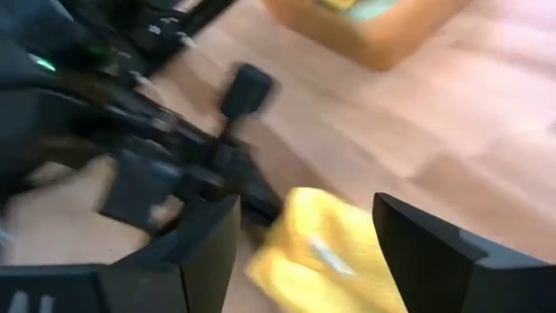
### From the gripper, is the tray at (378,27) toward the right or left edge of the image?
Right

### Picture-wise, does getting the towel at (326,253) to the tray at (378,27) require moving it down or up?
Up

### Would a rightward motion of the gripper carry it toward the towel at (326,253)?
Yes

